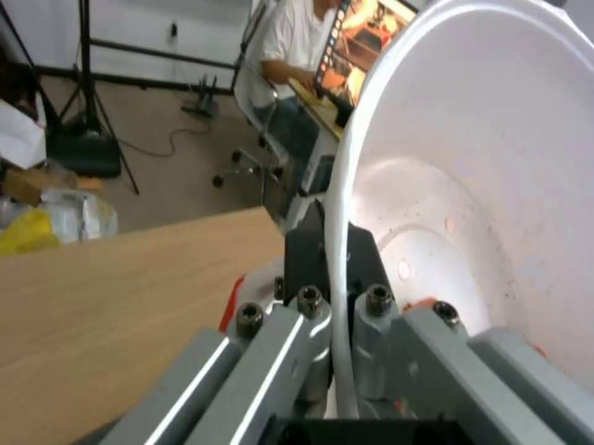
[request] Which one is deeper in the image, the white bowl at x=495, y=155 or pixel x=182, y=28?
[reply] pixel x=182, y=28
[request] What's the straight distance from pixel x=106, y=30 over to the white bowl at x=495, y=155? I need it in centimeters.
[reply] 281 centimeters
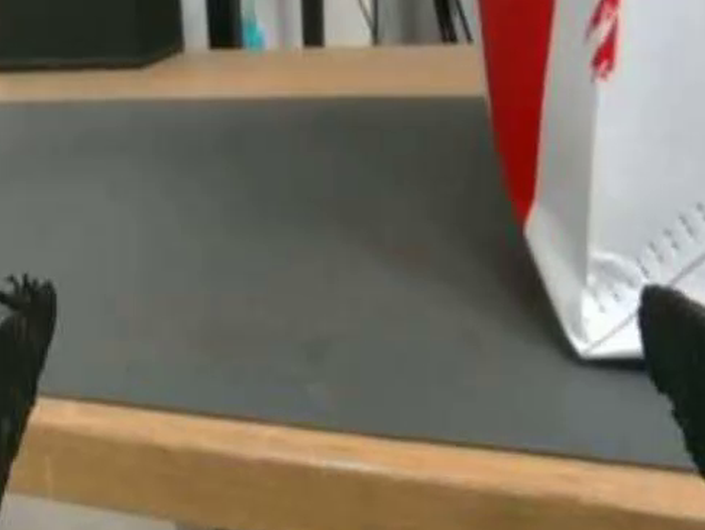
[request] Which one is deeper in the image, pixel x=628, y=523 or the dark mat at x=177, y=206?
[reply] the dark mat at x=177, y=206
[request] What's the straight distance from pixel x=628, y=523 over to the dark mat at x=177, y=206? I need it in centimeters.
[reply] 28 centimeters
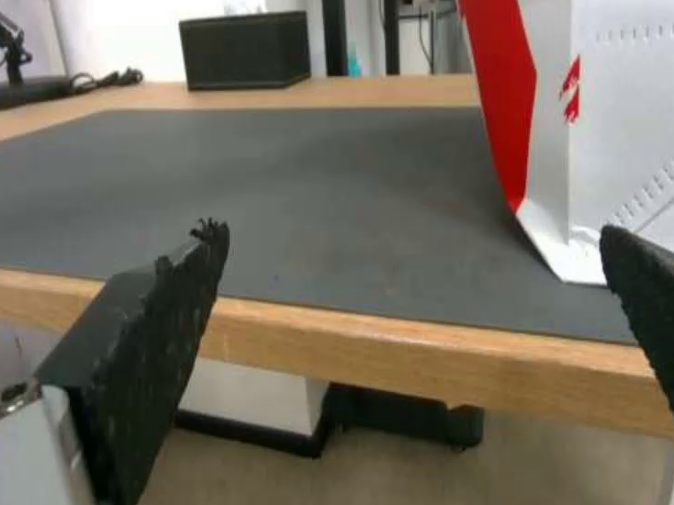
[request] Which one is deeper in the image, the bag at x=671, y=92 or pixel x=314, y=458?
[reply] pixel x=314, y=458
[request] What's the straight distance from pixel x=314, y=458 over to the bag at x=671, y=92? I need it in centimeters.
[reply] 115 centimeters
